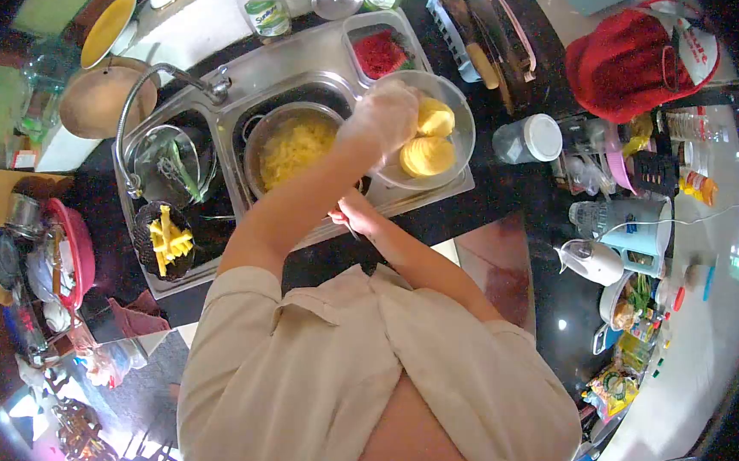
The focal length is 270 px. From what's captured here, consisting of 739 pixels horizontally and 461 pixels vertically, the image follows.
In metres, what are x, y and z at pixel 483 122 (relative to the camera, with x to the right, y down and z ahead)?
(0.263, -0.248, 0.532)

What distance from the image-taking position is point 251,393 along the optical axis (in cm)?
15.3

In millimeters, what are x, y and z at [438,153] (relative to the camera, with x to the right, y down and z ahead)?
(111, -122, 400)

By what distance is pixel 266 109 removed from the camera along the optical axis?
0.524 meters

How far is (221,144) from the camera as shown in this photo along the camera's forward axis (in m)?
0.510

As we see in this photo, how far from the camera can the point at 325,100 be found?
0.534 m

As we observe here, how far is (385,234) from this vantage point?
0.477 meters

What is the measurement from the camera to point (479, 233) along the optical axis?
46.16 inches

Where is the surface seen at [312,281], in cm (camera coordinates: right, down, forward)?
(-11.3, 10.2, 51.4)

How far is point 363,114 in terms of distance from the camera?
34.1 cm

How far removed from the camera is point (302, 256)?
1.671ft

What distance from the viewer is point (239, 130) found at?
21.01 inches
